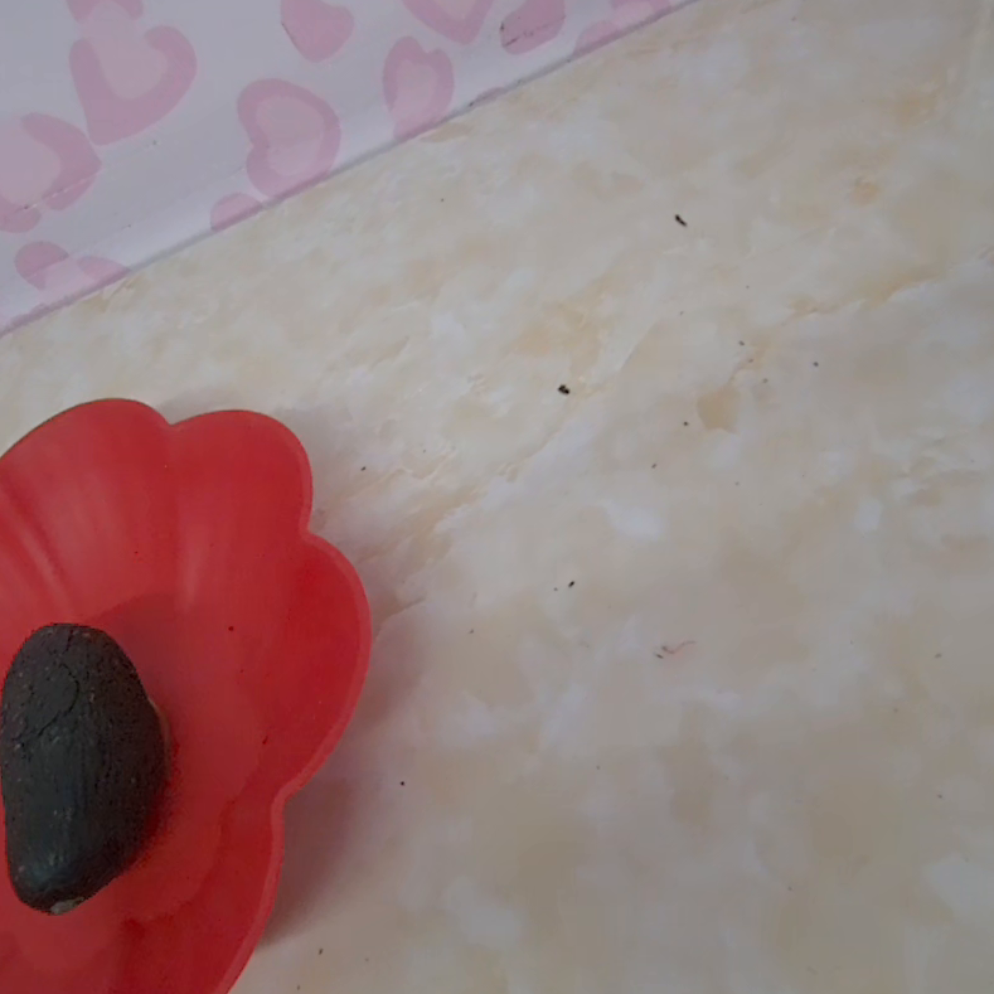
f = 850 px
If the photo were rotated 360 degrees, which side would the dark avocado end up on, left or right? Left
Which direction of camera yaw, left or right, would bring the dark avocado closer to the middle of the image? Left
